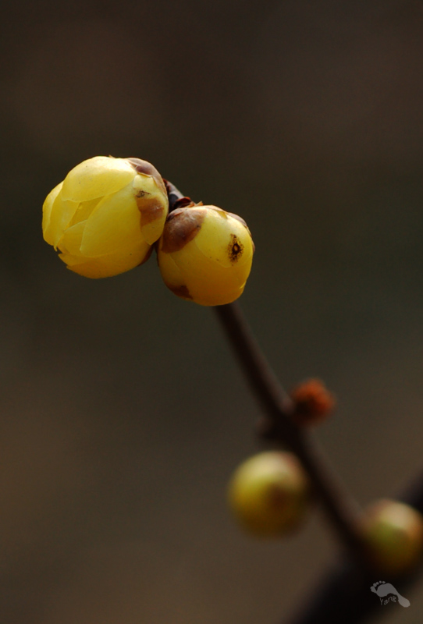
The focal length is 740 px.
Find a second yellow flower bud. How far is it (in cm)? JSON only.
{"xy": [205, 254], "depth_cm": 7.0}
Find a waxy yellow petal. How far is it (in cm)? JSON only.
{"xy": [112, 225], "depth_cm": 7.0}
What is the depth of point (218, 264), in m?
0.070
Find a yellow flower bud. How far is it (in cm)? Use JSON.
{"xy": [106, 215], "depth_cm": 7.0}
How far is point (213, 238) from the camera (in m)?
0.071
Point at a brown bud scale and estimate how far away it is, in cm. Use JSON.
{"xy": [181, 228], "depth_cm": 7.0}
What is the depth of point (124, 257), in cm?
7.0
